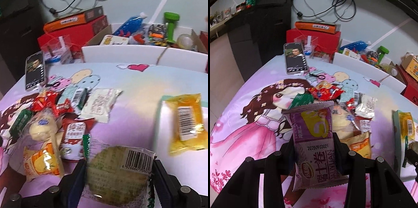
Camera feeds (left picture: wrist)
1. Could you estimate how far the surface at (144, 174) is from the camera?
Roughly 92mm
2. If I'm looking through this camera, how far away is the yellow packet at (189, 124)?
Roughly 168mm
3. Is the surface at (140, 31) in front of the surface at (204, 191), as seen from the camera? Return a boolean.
False
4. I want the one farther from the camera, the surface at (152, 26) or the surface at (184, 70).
The surface at (152, 26)
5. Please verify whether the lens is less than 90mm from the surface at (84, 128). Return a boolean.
False
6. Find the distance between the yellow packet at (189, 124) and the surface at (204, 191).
Roughly 104mm
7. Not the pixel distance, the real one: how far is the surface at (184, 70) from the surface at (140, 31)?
Roughly 339mm
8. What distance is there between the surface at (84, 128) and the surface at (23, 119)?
Roughly 161mm
